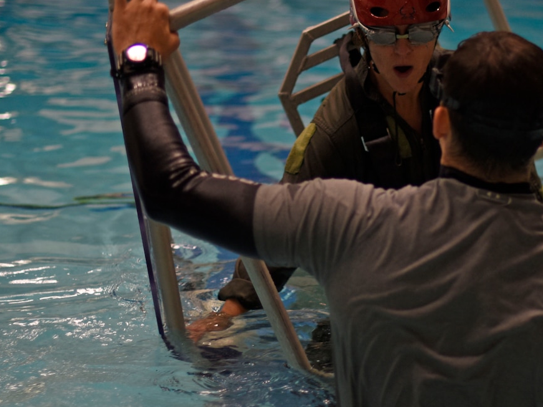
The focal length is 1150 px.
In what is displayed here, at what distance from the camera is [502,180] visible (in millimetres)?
2179

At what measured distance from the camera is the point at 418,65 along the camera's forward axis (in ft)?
10.4

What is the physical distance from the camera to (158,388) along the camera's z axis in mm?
3432

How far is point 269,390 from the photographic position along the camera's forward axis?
3.25m

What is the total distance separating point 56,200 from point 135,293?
4.00ft

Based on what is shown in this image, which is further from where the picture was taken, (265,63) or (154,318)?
(265,63)

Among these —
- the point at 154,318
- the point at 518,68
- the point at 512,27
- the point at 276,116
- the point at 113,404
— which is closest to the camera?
the point at 518,68

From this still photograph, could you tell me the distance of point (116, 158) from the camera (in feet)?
19.3

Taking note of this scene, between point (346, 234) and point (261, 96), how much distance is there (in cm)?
471

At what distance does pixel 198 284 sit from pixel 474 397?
6.90 ft

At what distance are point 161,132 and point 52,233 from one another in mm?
2692

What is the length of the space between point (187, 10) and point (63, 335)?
1661 millimetres

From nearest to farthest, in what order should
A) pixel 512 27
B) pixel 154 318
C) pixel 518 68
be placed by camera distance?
pixel 518 68
pixel 154 318
pixel 512 27

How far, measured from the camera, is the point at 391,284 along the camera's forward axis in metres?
2.22

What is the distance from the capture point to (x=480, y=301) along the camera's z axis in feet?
7.20

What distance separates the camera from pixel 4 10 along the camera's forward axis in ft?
30.3

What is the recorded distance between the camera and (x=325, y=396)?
3102 mm

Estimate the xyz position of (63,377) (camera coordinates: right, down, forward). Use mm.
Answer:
(-617, 518, 3593)

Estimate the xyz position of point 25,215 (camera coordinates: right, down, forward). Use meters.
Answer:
(-1.05, 0.05, 5.14)

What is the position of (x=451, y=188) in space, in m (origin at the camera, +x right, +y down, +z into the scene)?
(0.35, -0.03, 2.20)

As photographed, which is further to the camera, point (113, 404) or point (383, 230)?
point (113, 404)

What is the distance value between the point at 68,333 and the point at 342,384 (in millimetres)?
1673

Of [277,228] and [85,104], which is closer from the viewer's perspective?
[277,228]
